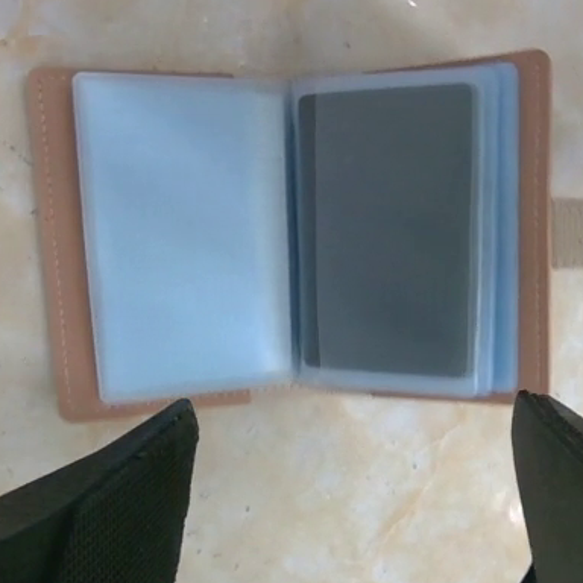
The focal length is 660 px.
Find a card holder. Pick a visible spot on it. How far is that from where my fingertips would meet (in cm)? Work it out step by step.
Where the fingertips would meet: at (364, 412), depth ≈ 14.9 cm
Card holder: at (284, 246), depth ≈ 21.8 cm
Forward = object depth - fingertip depth = 21.8 - 14.9 = 6.9 cm
Right of the fingertips ≈ -2.7 cm
Down from the fingertips ≈ -4.6 cm
Straight-line distance = √(forward² + right² + down²) = √(6.9² + (-2.7)² + (-4.6)²) = 8.7 cm
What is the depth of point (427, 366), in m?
0.199
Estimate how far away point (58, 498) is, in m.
0.087
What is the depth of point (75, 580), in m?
0.075
